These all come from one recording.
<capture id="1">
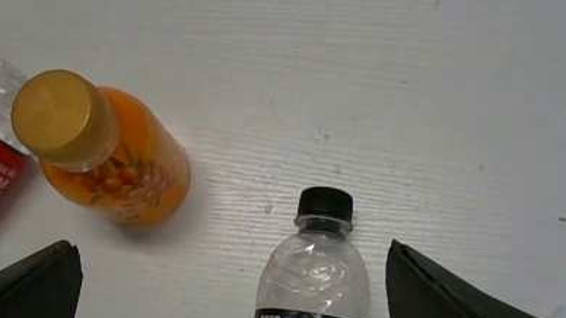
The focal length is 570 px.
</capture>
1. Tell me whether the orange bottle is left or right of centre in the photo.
left
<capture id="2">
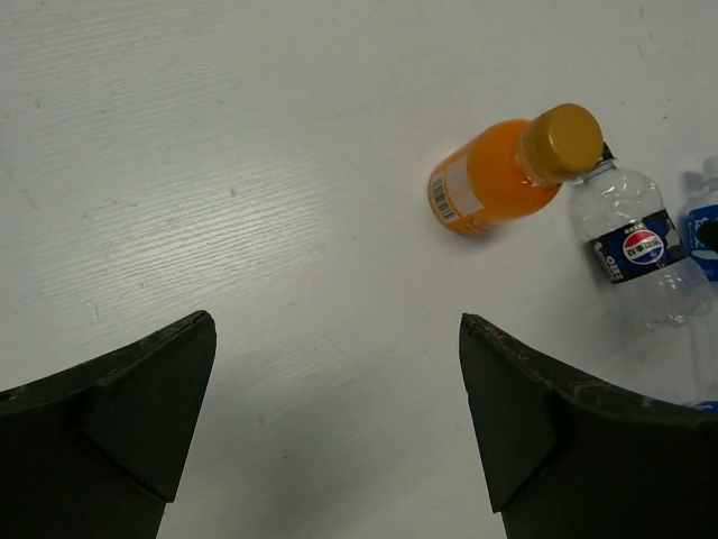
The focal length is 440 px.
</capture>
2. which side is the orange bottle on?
right
